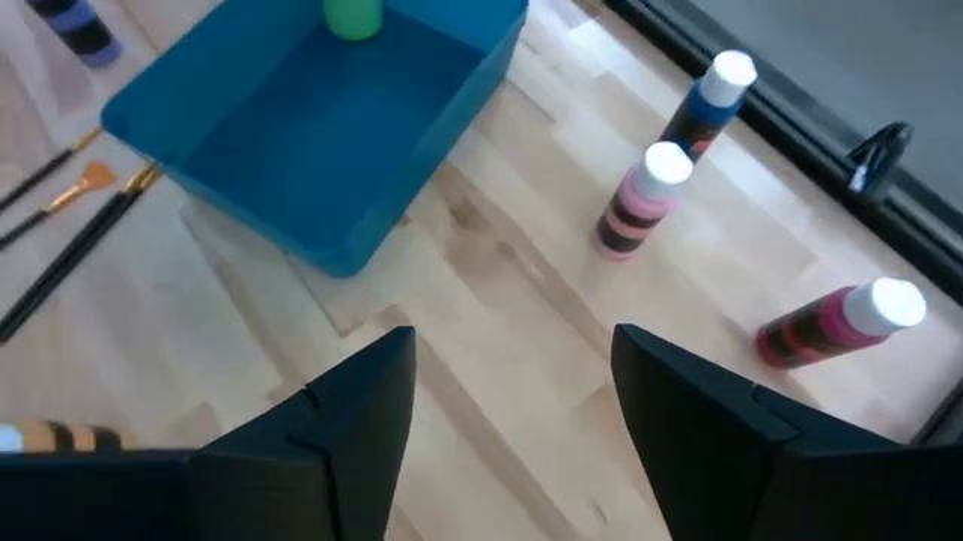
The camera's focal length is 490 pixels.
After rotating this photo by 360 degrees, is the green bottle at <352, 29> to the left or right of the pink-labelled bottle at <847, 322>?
Left

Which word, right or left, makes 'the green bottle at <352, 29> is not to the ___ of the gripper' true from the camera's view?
Right

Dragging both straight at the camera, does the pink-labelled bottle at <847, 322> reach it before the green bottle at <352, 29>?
Yes

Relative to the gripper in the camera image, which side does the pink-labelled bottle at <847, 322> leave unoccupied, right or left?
Left

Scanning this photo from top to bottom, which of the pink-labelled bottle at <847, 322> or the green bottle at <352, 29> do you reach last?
The pink-labelled bottle

